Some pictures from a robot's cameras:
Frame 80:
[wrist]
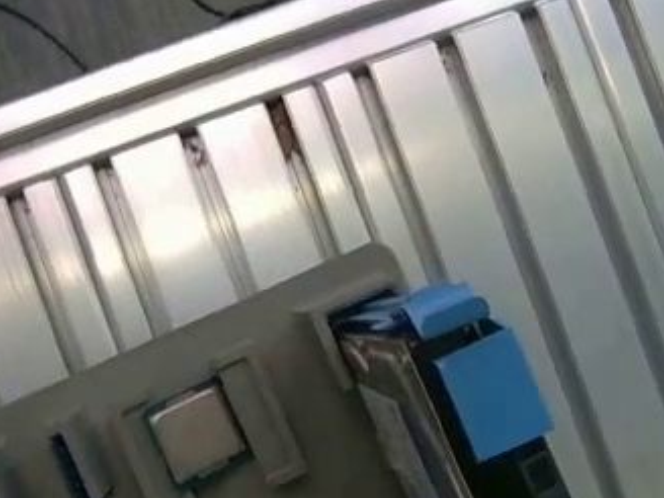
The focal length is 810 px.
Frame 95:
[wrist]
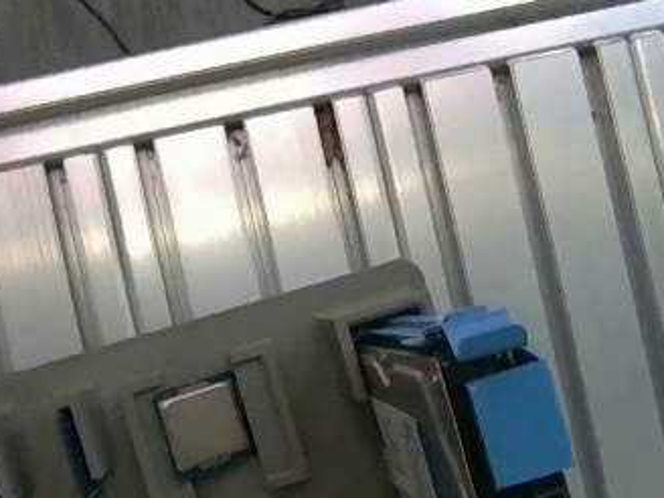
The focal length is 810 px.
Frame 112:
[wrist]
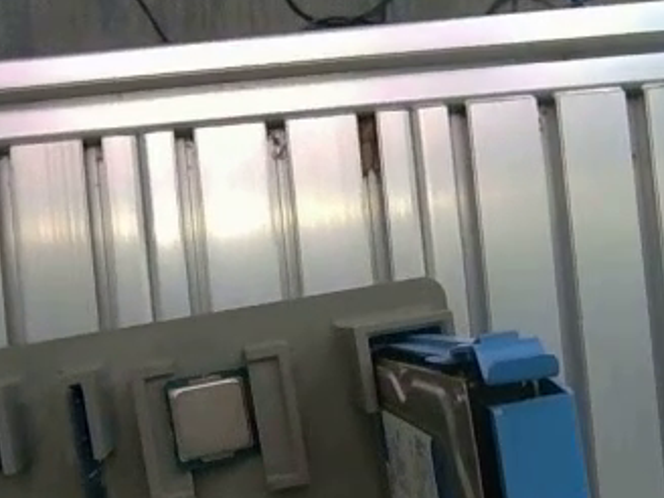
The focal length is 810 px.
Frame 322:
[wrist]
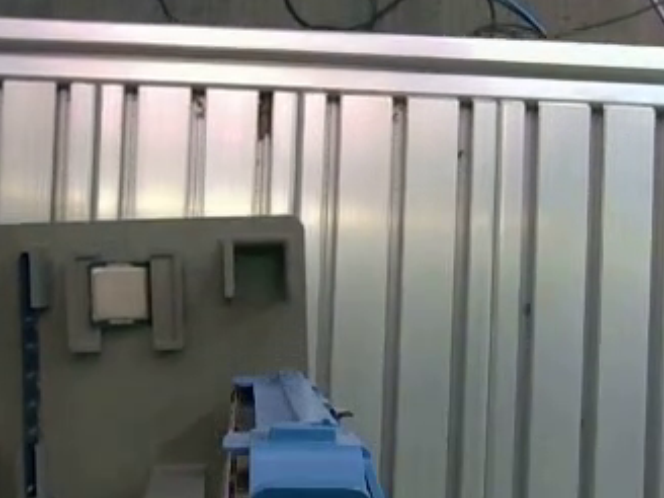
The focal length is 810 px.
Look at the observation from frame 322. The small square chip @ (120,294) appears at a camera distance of 454 millimeters.
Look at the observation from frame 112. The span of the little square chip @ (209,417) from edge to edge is 31 millimeters.
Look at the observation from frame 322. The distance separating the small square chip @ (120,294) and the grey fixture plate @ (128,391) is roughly 56 millimeters.
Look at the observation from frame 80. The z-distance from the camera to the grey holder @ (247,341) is 335 millimeters.
